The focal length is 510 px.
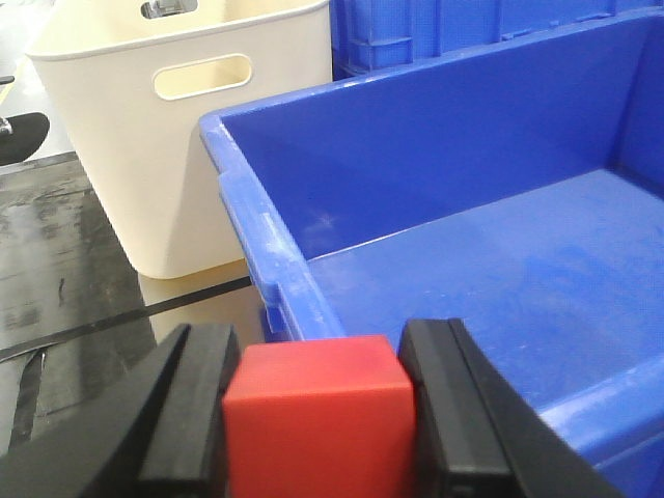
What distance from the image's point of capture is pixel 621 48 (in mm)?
517

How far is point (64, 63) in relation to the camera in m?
0.379

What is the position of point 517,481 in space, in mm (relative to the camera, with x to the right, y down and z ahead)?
(25, 32, 65)

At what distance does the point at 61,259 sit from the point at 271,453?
22.08 inches

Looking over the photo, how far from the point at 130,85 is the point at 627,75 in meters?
0.491

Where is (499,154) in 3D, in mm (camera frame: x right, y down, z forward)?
(186, -76, 528)

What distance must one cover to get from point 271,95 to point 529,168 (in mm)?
295

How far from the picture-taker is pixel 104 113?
0.405 metres

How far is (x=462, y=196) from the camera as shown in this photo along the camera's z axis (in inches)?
21.18

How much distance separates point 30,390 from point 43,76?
9.95 inches

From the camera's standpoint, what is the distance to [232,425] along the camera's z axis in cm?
8.6

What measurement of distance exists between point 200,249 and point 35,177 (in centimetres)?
40.6

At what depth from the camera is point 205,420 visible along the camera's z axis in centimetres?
7.8

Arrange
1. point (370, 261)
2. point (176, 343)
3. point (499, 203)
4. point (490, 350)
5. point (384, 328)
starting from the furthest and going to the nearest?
point (499, 203) > point (370, 261) > point (384, 328) > point (490, 350) > point (176, 343)

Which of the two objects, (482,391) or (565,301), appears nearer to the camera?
(482,391)

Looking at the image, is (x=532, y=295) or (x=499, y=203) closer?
(x=532, y=295)

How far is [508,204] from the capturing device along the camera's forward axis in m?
0.549

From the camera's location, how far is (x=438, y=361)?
0.303 feet

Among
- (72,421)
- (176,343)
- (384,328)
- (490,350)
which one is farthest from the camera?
(384,328)

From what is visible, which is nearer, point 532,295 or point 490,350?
point 490,350

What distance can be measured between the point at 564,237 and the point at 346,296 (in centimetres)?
22.3

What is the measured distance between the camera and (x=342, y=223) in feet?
1.648

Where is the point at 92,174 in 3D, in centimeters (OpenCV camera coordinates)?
(-19.6, -4.6, 44.3)
